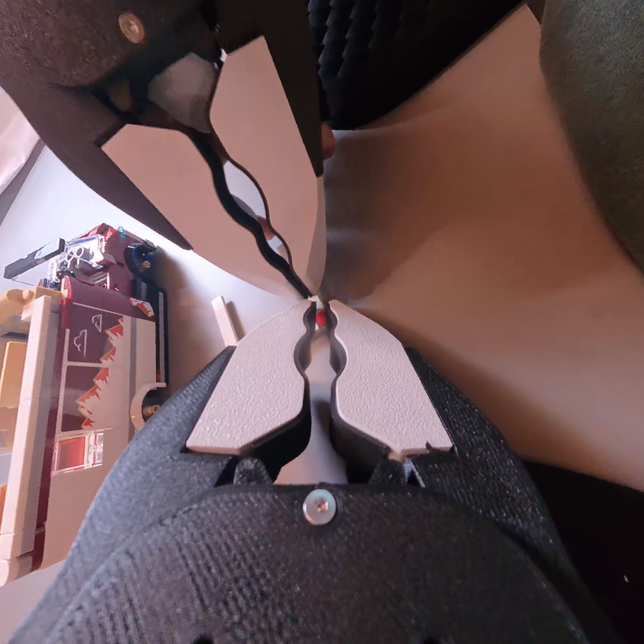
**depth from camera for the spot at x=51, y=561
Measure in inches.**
4 inches.

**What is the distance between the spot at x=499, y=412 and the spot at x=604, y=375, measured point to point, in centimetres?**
4 centimetres.

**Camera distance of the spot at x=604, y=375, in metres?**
0.11 metres.

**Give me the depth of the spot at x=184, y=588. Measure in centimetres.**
4 centimetres.

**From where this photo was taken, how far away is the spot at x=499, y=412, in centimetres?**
11 centimetres.

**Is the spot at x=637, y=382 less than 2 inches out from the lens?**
No.

